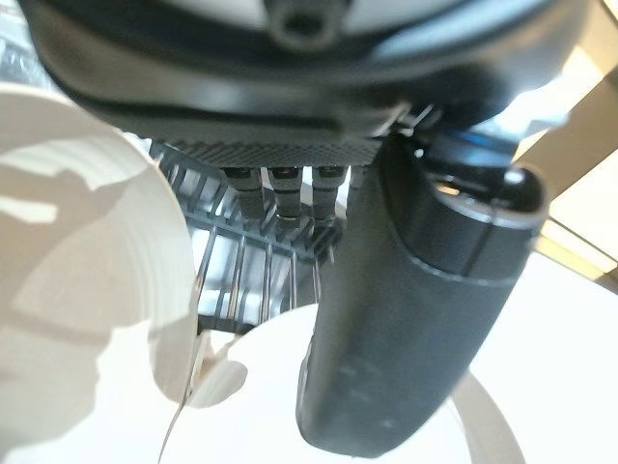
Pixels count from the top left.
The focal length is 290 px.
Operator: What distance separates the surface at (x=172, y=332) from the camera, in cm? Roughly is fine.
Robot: Maybe 20 cm.
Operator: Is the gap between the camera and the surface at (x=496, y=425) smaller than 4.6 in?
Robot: nope
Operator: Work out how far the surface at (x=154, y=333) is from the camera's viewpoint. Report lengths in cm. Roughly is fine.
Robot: The camera is 20 cm from the surface at (x=154, y=333).
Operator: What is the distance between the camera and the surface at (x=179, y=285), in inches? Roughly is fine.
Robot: Maybe 8 in.
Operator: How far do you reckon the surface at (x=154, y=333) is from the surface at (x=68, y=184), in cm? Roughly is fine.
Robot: It comes to 11 cm.
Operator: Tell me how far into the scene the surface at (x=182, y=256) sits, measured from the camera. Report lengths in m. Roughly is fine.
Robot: Approximately 0.19 m.
